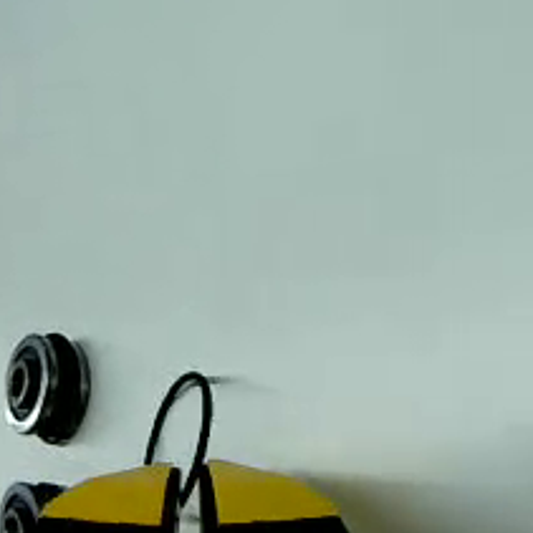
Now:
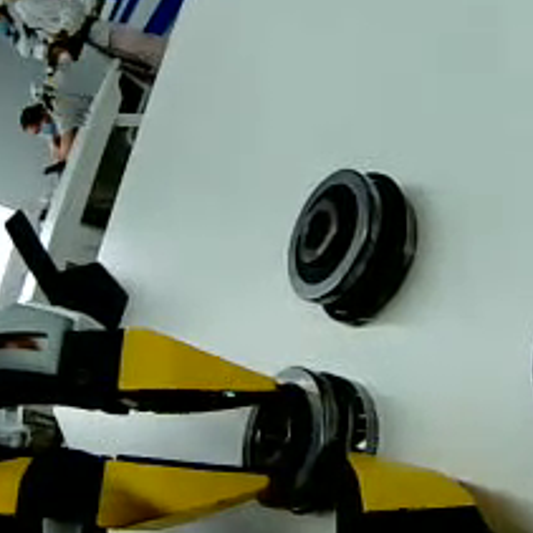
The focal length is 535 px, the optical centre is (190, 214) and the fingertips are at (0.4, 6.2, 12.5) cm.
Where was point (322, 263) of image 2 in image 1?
[24, 406]
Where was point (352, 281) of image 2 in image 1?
[44, 419]
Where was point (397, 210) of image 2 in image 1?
[71, 363]
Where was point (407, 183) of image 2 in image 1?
[80, 338]
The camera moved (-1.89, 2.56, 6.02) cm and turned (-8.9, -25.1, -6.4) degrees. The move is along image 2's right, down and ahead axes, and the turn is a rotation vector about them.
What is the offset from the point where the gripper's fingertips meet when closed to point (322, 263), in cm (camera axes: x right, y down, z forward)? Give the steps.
In image 1: (24, 406)
Lens distortion: too large to triangulate
Depth ≈ 14.9 cm
Right of the camera = (x − centre x) × depth ÷ focal length = (322 − 190) × 14.9 ÷ 535 = 3.7 cm
Down from the camera = (y − centre y) × depth ÷ focal length = (263 − 214) × 14.9 ÷ 535 = 1.4 cm
From the fingertips = (right, down, depth) − fingertips = (3.7, 1.4, 14.9) − (0.4, 6.2, 12.5) = (3.3, -4.8, 2.4) cm
Would closing now pinch that exact spot? no
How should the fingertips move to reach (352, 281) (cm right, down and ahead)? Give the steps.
In image 1: (44, 419)
Lens distortion: too large to triangulate
Depth ≈ 13.8 cm
Right of the camera ≈ 4.4 cm
Down from the camera ≈ 1.8 cm
From the fingertips = (right, down, depth) − fingertips = (4.4, 1.8, 13.8) − (0.4, 6.2, 12.5) = (4.0, -4.4, 1.3) cm
Would closing now pinch that exact spot? no
